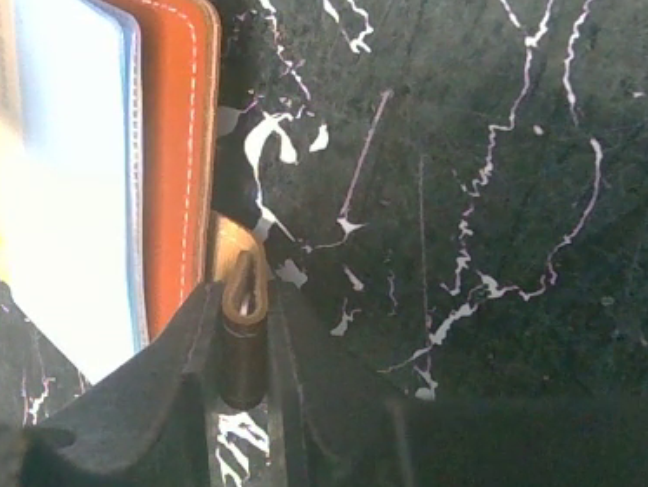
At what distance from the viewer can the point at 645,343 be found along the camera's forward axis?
11.2cm

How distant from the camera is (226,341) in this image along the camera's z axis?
126 mm

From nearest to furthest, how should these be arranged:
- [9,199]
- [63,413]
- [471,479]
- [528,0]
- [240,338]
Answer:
[471,479] → [63,413] → [528,0] → [240,338] → [9,199]

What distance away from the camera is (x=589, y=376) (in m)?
0.119

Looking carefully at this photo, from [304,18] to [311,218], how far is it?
0.121 ft

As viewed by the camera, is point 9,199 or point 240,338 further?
point 9,199

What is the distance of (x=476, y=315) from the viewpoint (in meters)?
0.127

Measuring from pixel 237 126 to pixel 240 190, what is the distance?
13 millimetres

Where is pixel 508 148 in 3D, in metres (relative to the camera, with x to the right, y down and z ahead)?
(0.027, -0.014, 0.114)

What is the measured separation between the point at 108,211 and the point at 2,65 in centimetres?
4.6

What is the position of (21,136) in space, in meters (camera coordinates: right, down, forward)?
(-0.070, -0.025, 0.168)

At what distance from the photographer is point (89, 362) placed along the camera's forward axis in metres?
0.185

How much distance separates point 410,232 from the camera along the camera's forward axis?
5.09 inches

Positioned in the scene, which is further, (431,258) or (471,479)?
(431,258)

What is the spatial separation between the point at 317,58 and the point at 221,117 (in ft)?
0.089

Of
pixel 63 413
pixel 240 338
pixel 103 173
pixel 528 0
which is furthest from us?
pixel 103 173

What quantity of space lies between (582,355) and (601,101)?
3.9 centimetres

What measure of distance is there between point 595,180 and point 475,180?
0.059ft

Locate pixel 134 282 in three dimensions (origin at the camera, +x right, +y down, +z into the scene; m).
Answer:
(-0.040, 0.008, 0.156)

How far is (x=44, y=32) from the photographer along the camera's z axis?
0.147m

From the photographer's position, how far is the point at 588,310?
0.115 metres

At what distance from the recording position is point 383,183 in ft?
0.424

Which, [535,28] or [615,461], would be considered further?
[535,28]
